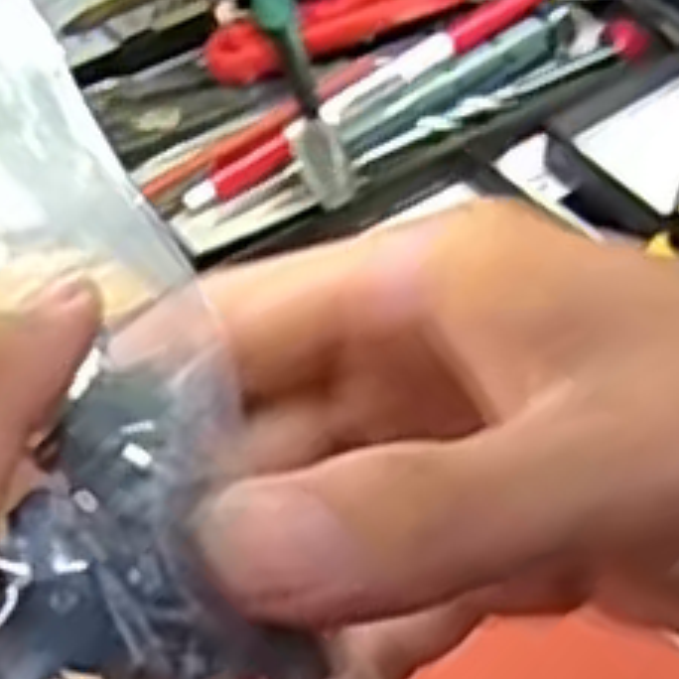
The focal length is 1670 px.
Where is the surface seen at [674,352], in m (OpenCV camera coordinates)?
(0.047, 0.002, 0.237)

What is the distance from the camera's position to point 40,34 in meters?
0.265

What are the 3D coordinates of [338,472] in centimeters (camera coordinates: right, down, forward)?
(0.0, 1.7, 22.0)

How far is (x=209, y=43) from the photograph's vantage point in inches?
20.51

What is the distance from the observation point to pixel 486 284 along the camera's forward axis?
0.826ft

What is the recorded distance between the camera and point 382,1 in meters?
0.523

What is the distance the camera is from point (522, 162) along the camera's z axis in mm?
498

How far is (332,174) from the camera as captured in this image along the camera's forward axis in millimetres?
464

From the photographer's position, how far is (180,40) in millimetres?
532

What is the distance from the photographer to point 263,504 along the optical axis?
214 millimetres

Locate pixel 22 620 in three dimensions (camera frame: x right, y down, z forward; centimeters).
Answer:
(-3.7, 3.3, 19.2)

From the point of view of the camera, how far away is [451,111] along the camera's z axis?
512 mm
